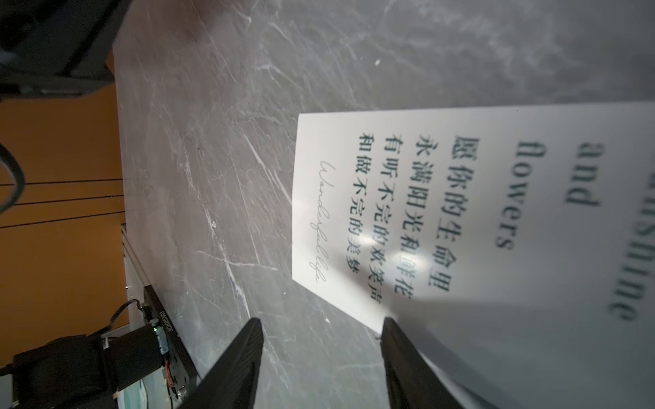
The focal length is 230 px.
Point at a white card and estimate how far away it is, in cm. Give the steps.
Position in the image: (512, 233)
Opposite edges: (473, 108), (473, 391)
Size in pixels = 391 - 108 = 283 px
Actual size: about 9.4 cm
Distance from the camera = focal length * actual size / size in pixels = 230 * 9.4 / 283 = 7.6 cm
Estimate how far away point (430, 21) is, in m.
0.081
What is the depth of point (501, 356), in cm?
7.7
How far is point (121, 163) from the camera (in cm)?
49.3
